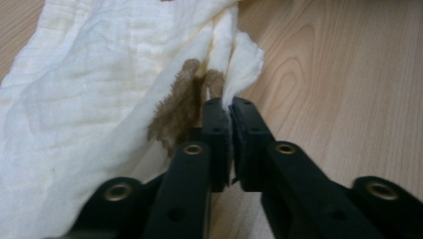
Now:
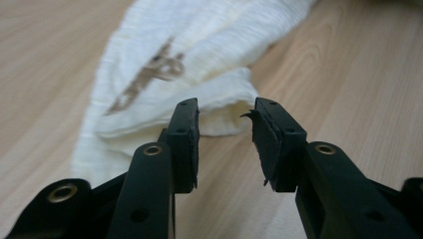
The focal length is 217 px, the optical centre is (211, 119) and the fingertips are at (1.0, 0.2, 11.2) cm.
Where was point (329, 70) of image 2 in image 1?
[318, 93]
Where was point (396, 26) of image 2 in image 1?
[395, 16]
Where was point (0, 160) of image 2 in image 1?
out of view
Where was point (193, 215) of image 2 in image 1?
out of view
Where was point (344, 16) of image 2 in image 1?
[328, 8]
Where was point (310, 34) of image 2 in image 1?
[288, 41]
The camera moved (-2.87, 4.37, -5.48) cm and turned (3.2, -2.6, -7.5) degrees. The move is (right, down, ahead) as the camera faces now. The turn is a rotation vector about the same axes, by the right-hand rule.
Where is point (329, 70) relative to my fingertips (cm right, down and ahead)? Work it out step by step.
In image 1: (318, 93)
Lens distortion: small
Corrected for the turn = (318, 93) rotated by (-3.2, 2.6, 7.5) degrees = (332, 120)
Shift in y = 120 - 70 = 50 px
Pixels from centre = 120 - 119 = 1 px
Depth = (focal length · move down - pixels from centre · move ahead) / shift = (217 · 4.37 - 1 · (-5.48)) / 50 = (948.29 - (-5.48)) / 50 = 953.77 / 50 = 19.1 cm
Right of the camera = (x - centre x) · depth / focal length = (329 - 211) · 19.1 / 217 = 10.4 cm
Down from the camera = (y - centre y) · depth / focal length = (70 - 119) · 19.1 / 217 = -4.3 cm
From the fingertips = (right, down, depth) - fingertips = (10.4, -4.3, 19.1) - (1.0, 0.2, 11.2) = (9.4, -4.5, 7.9) cm
Between the fingers? no
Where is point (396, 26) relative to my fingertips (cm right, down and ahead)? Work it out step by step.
In image 1: (395, 16)
Lens distortion: small
Corrected for the turn = (395, 16) rotated by (-3.2, 2.6, 7.5) degrees = (420, 52)
Shift in y = 52 - 26 = 26 px
Pixels from centre = 52 - 119 = -67 px
Depth = (focal length · move down - pixels from centre · move ahead) / shift = (217 · 4.37 - (-67) · (-5.48)) / 26 = (948.29 - 367.16) / 26 = 581.13 / 26 = 22.4 cm
Right of the camera ≈ 19.3 cm
Down from the camera ≈ -9.7 cm
From the fingertips = (right, down, depth) - fingertips = (19.3, -9.7, 22.4) - (1.0, 0.2, 11.2) = (18.3, -9.9, 11.2) cm
Between the fingers? no
